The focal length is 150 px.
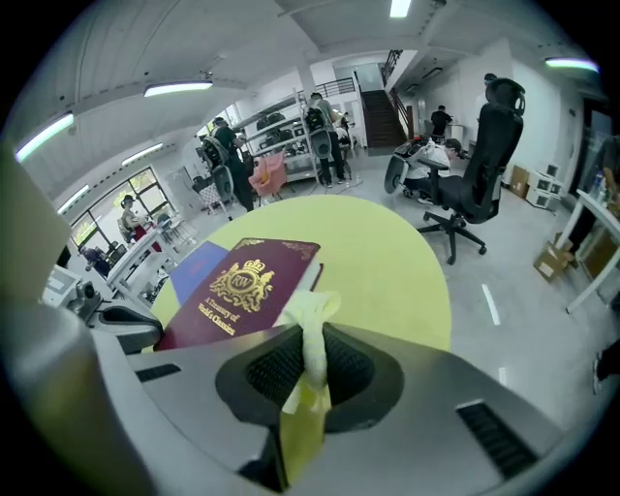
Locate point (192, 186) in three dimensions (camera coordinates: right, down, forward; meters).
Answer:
(-3.429, -1.869, 3.286)

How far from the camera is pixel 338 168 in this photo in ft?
8.710

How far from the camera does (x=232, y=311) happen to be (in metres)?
0.136

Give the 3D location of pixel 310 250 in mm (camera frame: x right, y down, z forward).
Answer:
(-3, -2, 175)

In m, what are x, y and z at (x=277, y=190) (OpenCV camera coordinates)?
(-0.661, -1.162, 2.607)

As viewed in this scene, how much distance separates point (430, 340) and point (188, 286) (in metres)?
0.410

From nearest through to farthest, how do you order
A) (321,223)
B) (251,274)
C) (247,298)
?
1. (247,298)
2. (251,274)
3. (321,223)

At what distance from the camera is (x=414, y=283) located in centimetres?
16.0

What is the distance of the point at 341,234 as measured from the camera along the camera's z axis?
0.266m

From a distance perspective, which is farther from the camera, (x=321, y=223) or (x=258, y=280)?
(x=321, y=223)

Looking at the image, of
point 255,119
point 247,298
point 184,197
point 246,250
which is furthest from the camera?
point 184,197

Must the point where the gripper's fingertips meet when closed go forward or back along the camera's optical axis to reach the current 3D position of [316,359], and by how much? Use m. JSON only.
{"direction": "back", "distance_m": 0.019}

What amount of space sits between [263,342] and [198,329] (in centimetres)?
11.7

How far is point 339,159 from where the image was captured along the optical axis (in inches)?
99.96

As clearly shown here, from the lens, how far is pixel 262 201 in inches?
119.59

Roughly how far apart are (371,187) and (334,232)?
7.886 feet

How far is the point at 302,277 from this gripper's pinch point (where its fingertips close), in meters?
0.051

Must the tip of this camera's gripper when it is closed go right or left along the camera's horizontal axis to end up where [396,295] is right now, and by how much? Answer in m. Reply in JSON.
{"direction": "right", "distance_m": 0.106}

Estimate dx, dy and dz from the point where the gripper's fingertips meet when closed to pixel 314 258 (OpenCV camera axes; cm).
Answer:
(0.9, -4.6, 6.1)

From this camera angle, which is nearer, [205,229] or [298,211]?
[298,211]

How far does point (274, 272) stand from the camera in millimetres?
163

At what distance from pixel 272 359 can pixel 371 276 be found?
0.155m

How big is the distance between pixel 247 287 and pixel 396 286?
0.584ft

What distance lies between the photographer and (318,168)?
319.7 centimetres

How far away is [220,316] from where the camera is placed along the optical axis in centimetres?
13.5

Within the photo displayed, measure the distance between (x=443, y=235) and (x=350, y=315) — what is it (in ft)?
4.883

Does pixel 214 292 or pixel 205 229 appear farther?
pixel 205 229
